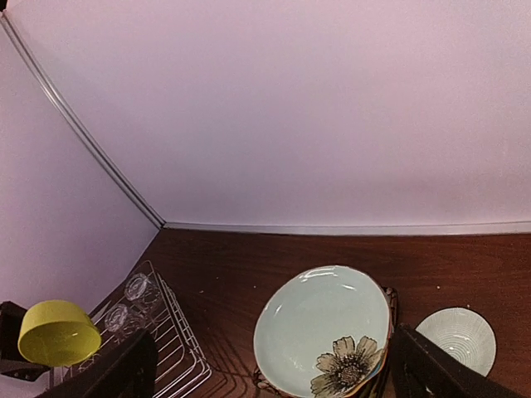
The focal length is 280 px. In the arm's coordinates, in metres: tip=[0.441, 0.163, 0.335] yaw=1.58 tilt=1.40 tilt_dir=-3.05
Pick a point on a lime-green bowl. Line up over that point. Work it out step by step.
Lime-green bowl: at (60, 336)
Spot straight below the gripper: below the image
Error right in the image ≈ -0.320 m
Error up in the image ≈ 0.067 m
Image right, in the arm's axes = (cos(yaw), sin(yaw)) = (cos(1.58), sin(1.58)) = (-0.009, 1.000)
Image up, in the arm's axes = (-sin(yaw), cos(yaw)) = (-1.000, -0.009)
Move = error right × image right + error up × image up = -0.320 × (-0.009, 1.000) + 0.067 × (-1.000, -0.009) = (-0.064, -0.321) m
Target = tip + move = (0.441, 0.163) + (-0.064, -0.321) = (0.377, -0.158) m
Length of the move = √((-0.064)² + (-0.321)²) = 0.327 m
Lined up before moving (within 0.02 m)? 0.327 ≥ 0.02, so no
